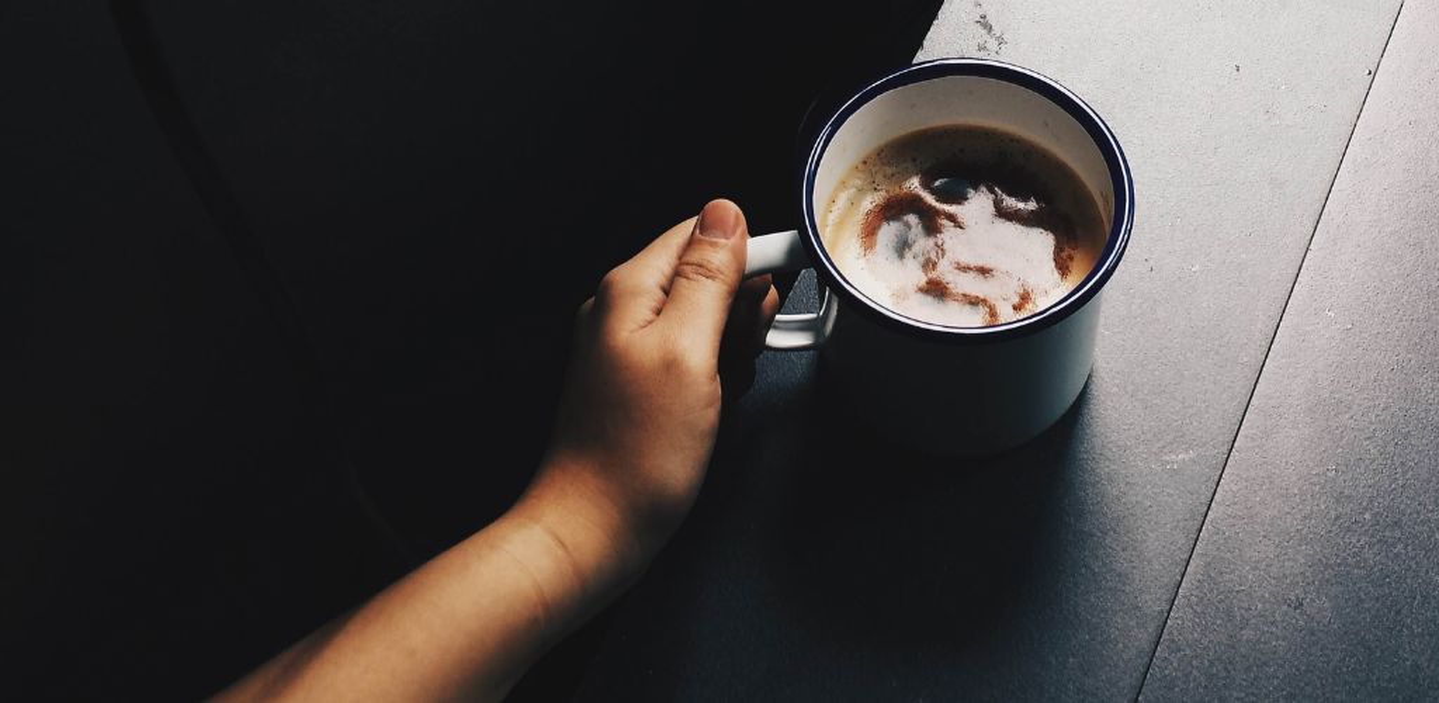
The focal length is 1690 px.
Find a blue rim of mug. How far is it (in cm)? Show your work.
Location: (1016, 79)
Endpoints: (805, 215), (1131, 186)
Apparent size = √((1131 - 805)² + (215 - 186)²) = 327 px
Physical size ≈ 8.3 cm
Depth = focal length · physical size / apparent size = 1690 · 8.3 / 327 = 42.9 cm
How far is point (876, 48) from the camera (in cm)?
57.2
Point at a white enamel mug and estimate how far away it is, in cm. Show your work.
Location: (939, 356)
Endpoints: (926, 449), (981, 59)
Apparent size = √((981 - 926)² + (449 - 59)²) = 394 px
Physical size ≈ 10.5 cm
Depth = focal length · physical size / apparent size = 1690 · 10.5 / 394 = 45.0 cm
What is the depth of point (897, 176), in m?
0.477
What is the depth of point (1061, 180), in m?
0.463
